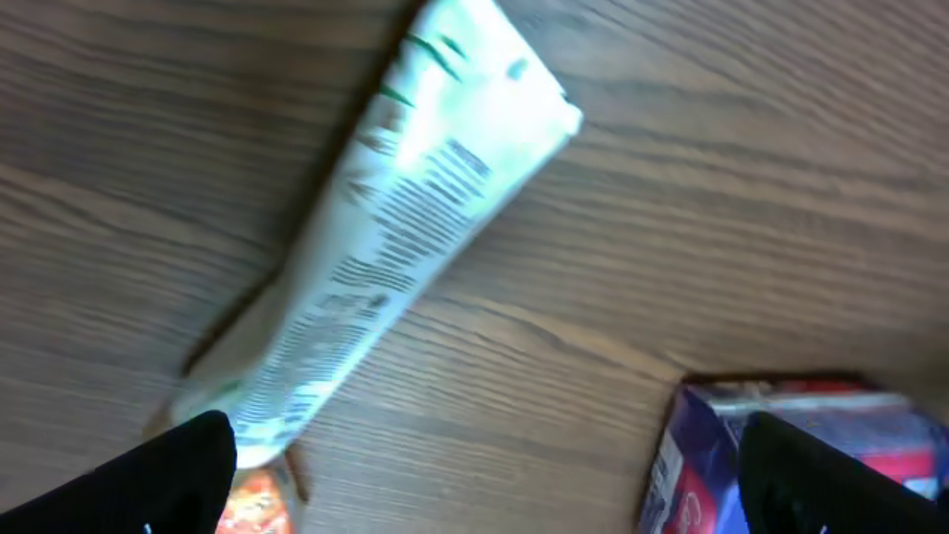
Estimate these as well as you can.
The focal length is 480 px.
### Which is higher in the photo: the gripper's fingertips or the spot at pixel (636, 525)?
The gripper's fingertips

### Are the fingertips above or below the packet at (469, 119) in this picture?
Below

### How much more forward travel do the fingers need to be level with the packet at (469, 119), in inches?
3.4 in

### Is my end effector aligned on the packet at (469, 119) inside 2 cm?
No

